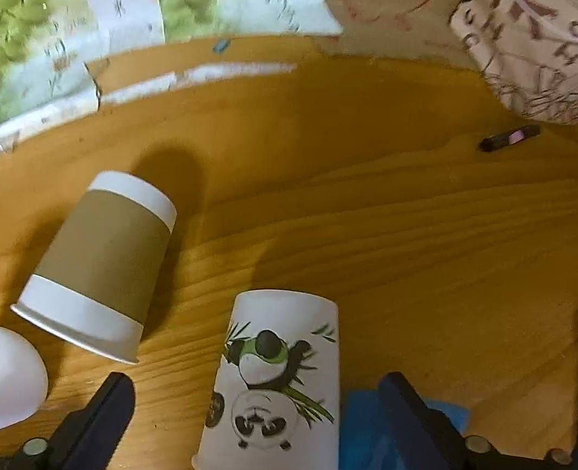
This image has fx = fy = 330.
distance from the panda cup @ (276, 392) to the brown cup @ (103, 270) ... 9 centimeters
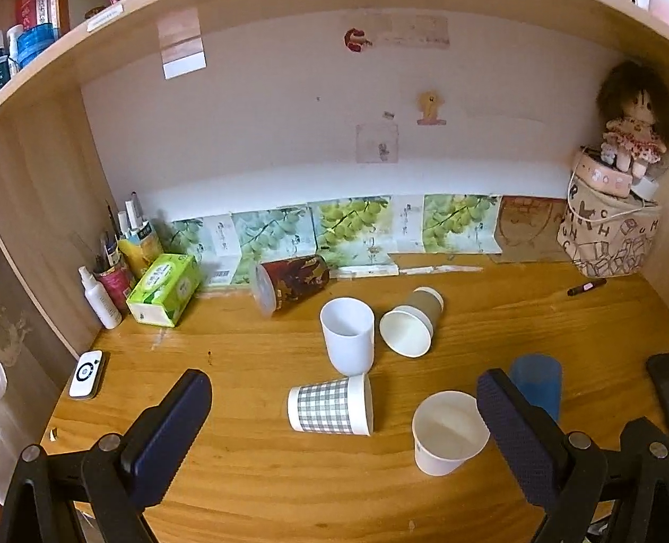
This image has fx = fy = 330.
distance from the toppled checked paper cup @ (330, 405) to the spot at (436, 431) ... 11 centimeters
